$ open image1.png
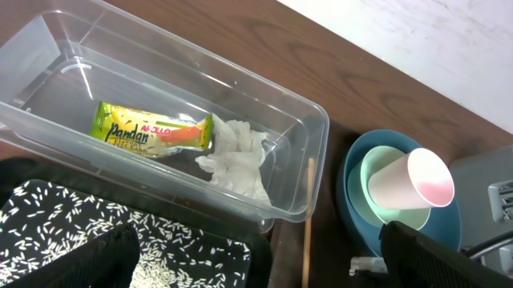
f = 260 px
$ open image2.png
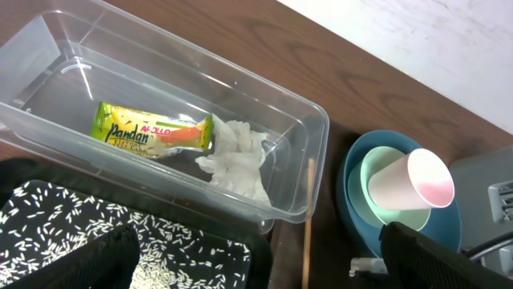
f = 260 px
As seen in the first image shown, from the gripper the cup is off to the right.
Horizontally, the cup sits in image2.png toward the right.
